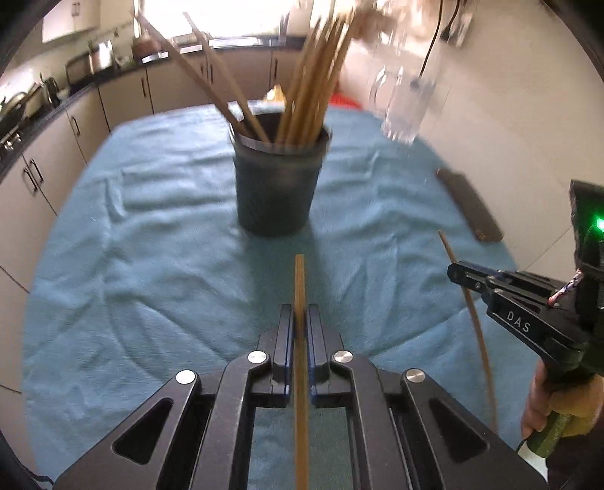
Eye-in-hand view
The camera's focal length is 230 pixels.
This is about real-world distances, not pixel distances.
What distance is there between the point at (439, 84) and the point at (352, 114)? ~31cm
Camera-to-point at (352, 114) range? ~46cm
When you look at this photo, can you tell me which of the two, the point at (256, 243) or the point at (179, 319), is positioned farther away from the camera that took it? The point at (256, 243)
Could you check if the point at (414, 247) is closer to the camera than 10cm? No
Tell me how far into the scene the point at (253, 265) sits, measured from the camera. ~21cm
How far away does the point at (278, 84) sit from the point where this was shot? ~111cm
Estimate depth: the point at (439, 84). ~43cm
